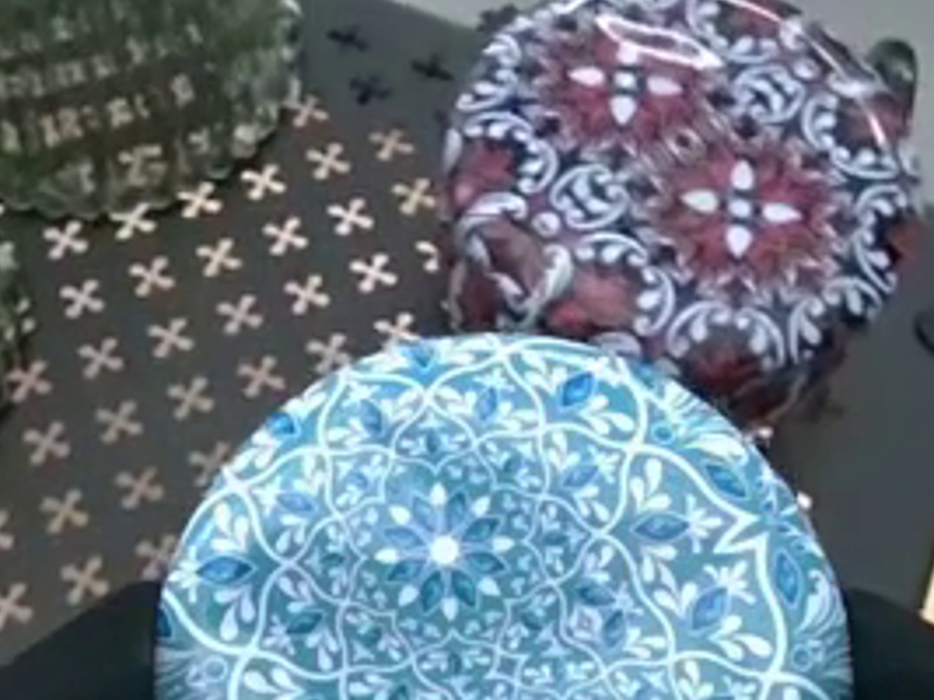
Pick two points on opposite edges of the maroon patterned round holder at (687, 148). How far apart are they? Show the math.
True size ≈ 6.0 cm
Opposite edges: (456, 107), (906, 261)
Size in the image = √((906 - 456)² + (261 - 107)²) = 476 px
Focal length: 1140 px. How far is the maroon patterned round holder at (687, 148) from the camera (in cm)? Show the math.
Distance = focal length · true size / size in the image = 1140 · 6.0 / 476 = 14.4 cm
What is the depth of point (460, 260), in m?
0.149
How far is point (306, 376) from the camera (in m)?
0.178
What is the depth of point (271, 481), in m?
0.103
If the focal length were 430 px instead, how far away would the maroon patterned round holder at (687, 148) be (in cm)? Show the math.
Distance = focal length · true size / size in the image = 430 · 6.0 / 476 = 5.4 cm
